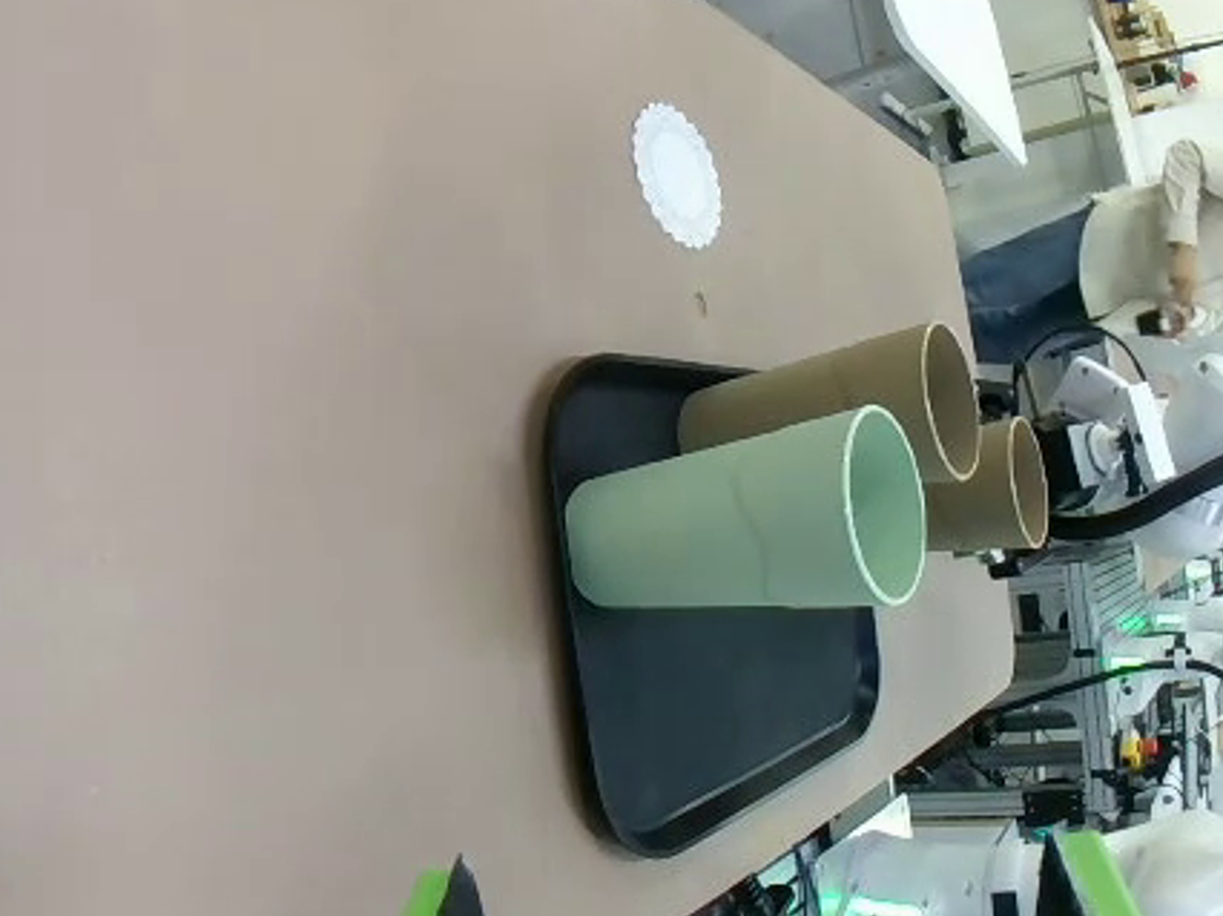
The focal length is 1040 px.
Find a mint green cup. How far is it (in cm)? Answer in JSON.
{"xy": [799, 515], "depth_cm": 42.0}
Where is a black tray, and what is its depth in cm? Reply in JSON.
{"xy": [710, 707], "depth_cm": 59.1}
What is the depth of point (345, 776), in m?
0.373
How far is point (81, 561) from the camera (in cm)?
29.2
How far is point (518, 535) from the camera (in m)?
0.476
